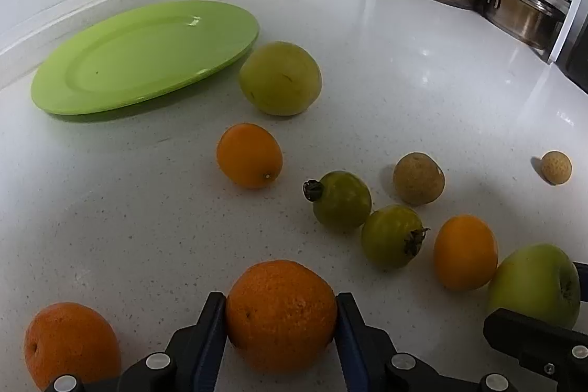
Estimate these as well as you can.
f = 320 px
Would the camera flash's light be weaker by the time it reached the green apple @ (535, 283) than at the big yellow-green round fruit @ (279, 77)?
No.

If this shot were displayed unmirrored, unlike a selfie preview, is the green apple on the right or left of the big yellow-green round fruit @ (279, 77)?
Right.

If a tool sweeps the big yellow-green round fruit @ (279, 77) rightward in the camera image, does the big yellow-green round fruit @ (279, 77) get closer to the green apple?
Yes.

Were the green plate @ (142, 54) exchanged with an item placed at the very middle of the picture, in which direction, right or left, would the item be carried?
Left.

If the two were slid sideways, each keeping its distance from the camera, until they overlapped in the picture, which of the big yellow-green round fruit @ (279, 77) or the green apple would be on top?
The green apple.

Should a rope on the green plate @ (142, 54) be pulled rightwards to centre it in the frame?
Yes.

